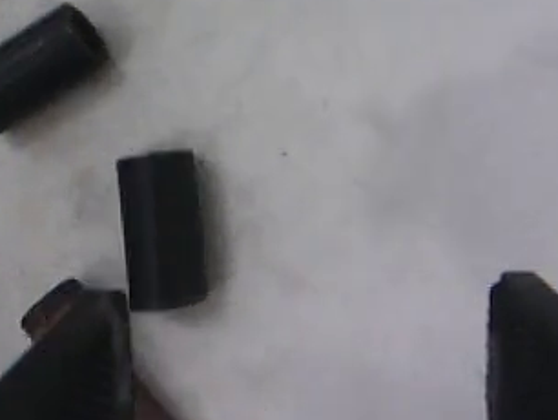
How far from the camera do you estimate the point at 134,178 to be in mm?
195

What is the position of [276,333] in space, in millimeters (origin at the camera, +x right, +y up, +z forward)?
(-1, -27, 205)

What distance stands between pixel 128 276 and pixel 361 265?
0.168 ft

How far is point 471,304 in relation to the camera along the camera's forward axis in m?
0.198

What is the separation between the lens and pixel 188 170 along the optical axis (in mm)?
199

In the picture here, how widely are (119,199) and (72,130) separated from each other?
0.065 ft

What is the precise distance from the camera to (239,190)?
0.671 feet

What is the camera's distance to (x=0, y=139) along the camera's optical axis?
213 millimetres

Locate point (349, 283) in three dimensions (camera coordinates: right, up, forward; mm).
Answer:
(16, -16, 202)

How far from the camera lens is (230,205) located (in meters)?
0.205

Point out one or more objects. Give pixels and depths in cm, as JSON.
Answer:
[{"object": "loose sleeves", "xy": [163, 229], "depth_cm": 19.5}]

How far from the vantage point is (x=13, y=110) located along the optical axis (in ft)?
0.660

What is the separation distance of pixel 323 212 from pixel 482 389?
1.98 inches

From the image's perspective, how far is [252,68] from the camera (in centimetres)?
20.2
